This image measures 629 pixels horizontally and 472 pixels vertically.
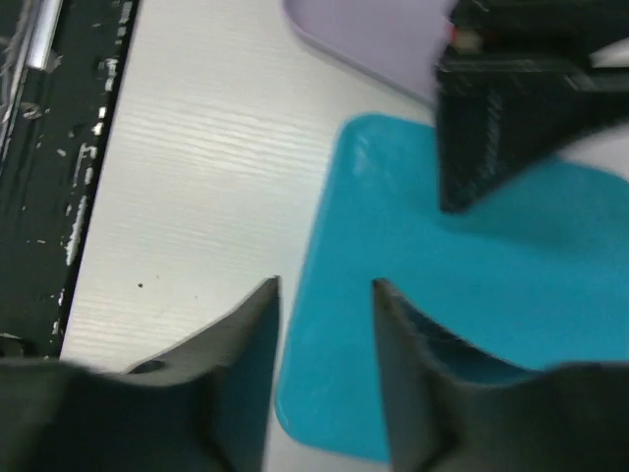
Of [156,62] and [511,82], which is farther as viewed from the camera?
[156,62]

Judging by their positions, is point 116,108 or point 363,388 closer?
point 363,388

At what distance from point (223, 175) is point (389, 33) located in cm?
16.2

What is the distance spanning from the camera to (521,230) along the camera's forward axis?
237 millimetres

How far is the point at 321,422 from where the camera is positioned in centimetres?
21.3

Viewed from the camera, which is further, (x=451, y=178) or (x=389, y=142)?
(x=389, y=142)

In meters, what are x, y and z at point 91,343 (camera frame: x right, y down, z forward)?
(-0.146, 0.071, 0.282)

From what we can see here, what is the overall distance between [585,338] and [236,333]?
0.22m

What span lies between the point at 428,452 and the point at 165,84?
0.31 meters

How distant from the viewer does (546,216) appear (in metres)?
0.24

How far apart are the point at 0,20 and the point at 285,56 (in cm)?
20.0

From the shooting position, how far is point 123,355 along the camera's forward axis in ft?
0.92

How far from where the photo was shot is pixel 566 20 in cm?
14.7

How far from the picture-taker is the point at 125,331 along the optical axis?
28.4 cm

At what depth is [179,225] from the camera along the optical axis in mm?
293

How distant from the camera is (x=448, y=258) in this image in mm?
233

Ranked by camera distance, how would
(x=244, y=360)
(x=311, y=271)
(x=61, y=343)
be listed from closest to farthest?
(x=244, y=360) < (x=311, y=271) < (x=61, y=343)

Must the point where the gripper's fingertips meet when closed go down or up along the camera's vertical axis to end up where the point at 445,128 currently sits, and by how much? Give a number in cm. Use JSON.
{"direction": "up", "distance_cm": 6.3}

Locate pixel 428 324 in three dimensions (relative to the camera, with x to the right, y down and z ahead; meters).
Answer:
(0.027, 0.021, 0.098)

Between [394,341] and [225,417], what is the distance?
4.1 cm

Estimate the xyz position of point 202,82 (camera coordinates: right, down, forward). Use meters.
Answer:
(-0.080, -0.110, 0.307)

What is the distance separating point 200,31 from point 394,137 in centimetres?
17.4

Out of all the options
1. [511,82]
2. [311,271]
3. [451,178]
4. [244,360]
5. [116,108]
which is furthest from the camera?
[116,108]

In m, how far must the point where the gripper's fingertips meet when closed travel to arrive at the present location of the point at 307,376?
0.09

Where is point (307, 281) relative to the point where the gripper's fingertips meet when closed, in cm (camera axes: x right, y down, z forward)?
(-0.8, 0.7, 7.5)

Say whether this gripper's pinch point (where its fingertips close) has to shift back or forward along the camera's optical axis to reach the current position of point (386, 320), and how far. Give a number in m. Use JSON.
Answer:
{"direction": "back", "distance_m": 0.042}

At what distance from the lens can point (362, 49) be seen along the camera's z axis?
311mm
